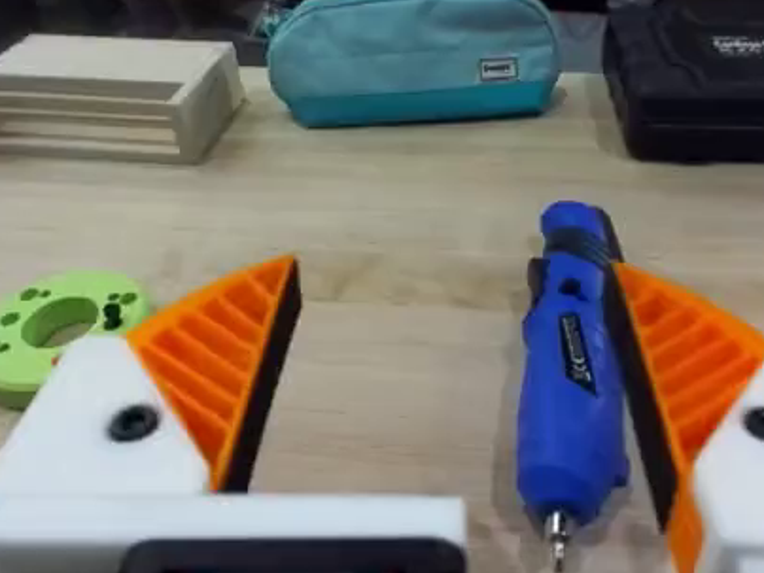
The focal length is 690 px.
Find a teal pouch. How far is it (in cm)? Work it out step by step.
Pixel: (426, 52)
Opposite edges: (267, 61), (556, 45)
Size in the image = √((556 − 267)² + (61 − 45)²) = 289 px
Physical size ≈ 23.4 cm
Depth = focal length × physical size / size in the image = 690 × 23.4 / 289 = 55.9 cm
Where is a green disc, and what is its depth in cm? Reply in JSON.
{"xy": [53, 312], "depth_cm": 38.5}
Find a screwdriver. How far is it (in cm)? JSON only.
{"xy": [573, 468], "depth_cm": 27.5}
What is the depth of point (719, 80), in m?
0.494
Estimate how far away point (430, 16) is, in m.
0.545
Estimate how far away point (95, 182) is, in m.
0.512
